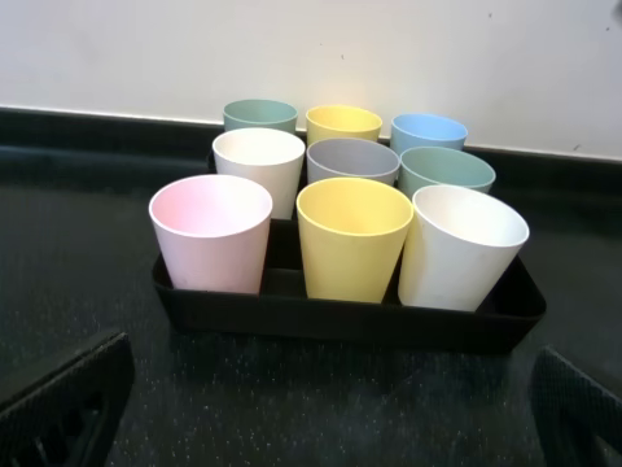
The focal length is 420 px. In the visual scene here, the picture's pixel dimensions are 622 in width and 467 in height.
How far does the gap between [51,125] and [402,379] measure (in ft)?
1.689

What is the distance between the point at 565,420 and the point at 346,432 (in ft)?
0.598

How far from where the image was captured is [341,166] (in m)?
0.379

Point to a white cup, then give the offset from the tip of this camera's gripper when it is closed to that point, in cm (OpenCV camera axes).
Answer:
(461, 244), offset (9.0, -2.9, 15.4)

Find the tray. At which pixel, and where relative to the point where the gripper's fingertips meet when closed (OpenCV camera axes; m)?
(345,318), offset (0.023, 0.020, 0.181)

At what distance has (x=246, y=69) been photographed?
478mm

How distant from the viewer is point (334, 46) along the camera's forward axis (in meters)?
0.451

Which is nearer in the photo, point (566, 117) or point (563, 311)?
point (563, 311)

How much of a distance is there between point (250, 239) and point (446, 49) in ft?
1.047

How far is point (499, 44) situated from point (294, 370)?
0.383 meters

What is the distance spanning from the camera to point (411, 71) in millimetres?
455

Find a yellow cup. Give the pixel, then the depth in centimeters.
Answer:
(355, 239), 25.1 centimeters

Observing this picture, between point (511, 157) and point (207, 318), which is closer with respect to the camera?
point (207, 318)

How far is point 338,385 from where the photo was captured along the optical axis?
264mm

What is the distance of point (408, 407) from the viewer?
254 millimetres

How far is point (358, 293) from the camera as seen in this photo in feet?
0.930

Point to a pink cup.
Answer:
(211,234)

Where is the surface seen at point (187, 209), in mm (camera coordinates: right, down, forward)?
(-86, -17, 291)

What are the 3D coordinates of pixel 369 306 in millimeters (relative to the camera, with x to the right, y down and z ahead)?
(38, 47, 269)

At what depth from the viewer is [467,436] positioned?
24.1 centimetres
